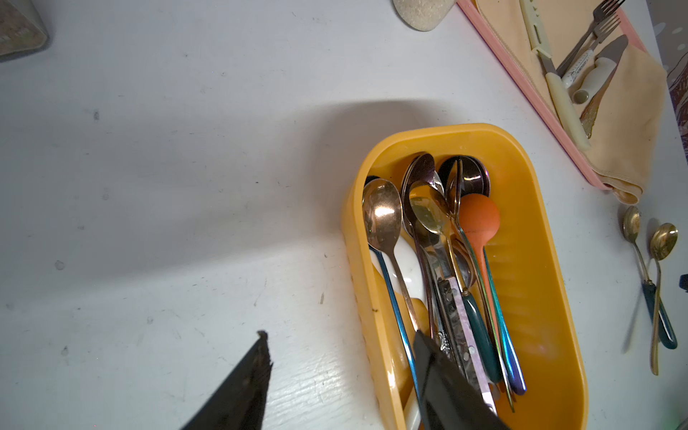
If we only count the gripper's forward direction, how far is the yellow storage box located at x=528, y=261 from the fingertips?
0.10 m
left/right distance from the fingertips to the yellow storage box located at x=528, y=261
Right 0.16 m
